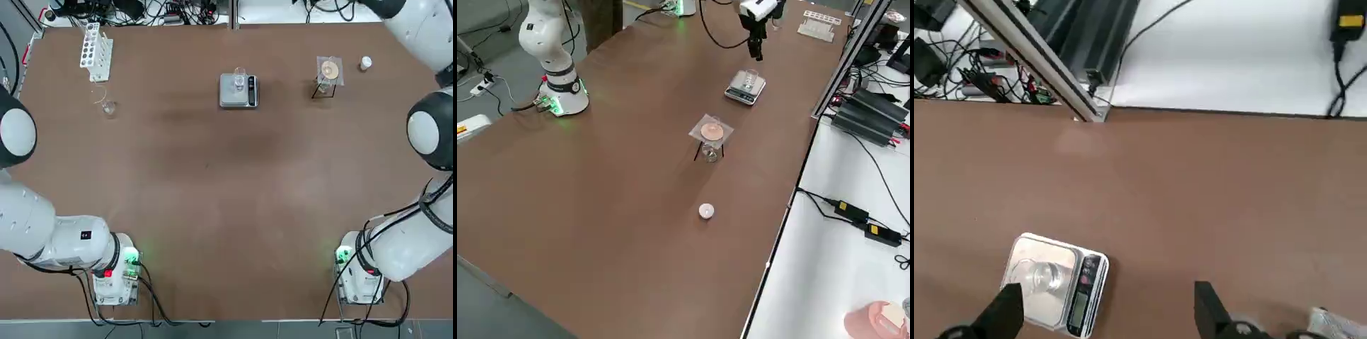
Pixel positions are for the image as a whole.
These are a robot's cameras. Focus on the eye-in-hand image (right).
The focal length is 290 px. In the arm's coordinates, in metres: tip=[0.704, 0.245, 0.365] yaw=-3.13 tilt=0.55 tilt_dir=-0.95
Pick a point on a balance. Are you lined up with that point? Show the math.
Balance: pixel (1083, 297)
Spot straight below the gripper: (1195, 279)
Offset right in the picture ≈ -0.194 m
Offset up in the picture ≈ -0.028 m
Picture right, in the arm's axes = (cos(yaw), sin(yaw)) = (cos(-3.13), sin(-3.13)) = (-1.000, -0.012)
Picture up, in the arm's axes = (-sin(yaw), cos(yaw)) = (0.012, -1.000)
Move = offset right × picture right + offset up × picture up = -0.194 × (-1.000, -0.012) + (-0.028) × (0.012, -1.000) = (0.194, 0.030) m
Goal = tip + move = (0.704, 0.245) + (0.194, 0.030) = (0.898, 0.275) m
Length of the move = √(0.194² + 0.030²) = 0.196 m
Lined up (within 0.02 m)? 0.196 ≥ 0.02, so no
